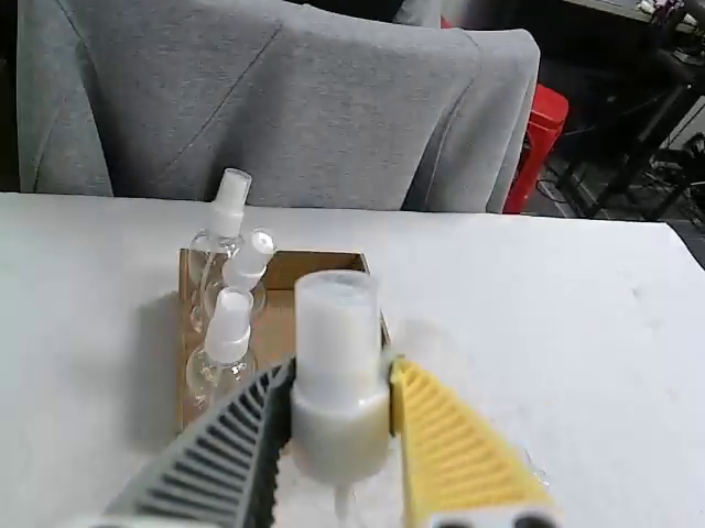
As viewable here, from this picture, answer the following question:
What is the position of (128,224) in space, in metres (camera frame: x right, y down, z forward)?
(-0.206, -0.037, 0.457)

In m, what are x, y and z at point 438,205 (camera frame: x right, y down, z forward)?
(0.102, -0.072, 0.594)

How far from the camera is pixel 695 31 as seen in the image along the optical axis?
5.752 feet

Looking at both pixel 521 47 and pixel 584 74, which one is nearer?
pixel 521 47

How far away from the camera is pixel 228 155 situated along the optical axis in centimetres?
50.3

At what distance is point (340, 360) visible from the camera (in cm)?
10.7

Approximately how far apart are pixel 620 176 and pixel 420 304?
1778 mm

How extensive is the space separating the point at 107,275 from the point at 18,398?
0.383ft

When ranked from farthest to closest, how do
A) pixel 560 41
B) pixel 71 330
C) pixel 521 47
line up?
pixel 560 41
pixel 521 47
pixel 71 330

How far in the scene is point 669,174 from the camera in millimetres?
2139

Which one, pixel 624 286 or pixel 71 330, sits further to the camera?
pixel 624 286

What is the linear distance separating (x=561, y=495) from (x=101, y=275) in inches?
15.94

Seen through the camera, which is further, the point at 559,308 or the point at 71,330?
the point at 559,308

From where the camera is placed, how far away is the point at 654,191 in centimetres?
211.8

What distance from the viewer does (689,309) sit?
1.874 feet

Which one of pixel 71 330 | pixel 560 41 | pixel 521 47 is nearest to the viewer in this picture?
pixel 71 330

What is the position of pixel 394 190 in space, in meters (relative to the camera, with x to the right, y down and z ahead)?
(0.047, -0.085, 0.566)

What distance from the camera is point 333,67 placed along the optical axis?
449 mm

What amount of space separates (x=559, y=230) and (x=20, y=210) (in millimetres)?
572

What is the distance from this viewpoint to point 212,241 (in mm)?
350

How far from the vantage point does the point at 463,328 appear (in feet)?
1.54

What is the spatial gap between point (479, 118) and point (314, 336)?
18.97 inches

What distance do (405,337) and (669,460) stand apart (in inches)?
9.71
